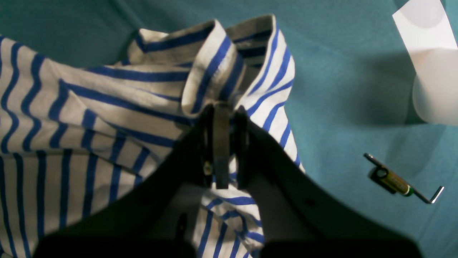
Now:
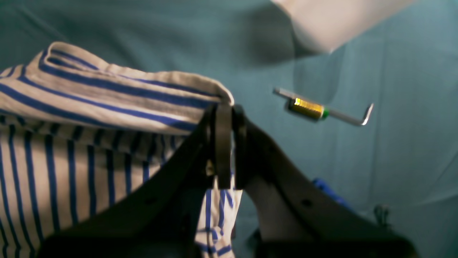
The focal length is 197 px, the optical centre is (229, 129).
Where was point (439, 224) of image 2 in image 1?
out of view
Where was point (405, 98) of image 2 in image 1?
out of view
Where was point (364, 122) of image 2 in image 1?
[432, 201]
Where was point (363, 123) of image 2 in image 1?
[431, 201]
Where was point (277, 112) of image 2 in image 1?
[360, 177]
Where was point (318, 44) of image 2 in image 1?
[437, 119]
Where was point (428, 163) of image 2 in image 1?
out of view
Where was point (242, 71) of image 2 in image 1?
[344, 127]
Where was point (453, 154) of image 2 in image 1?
out of view
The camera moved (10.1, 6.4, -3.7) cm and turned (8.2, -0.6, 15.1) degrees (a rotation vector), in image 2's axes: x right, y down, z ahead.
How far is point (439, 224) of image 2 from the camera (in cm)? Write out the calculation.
Same point in image 1: out of view, so can't triangulate
Depth: about 31.7 cm
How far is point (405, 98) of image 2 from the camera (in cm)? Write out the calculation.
Same point in image 1: out of view, so can't triangulate
Depth: about 28.7 cm
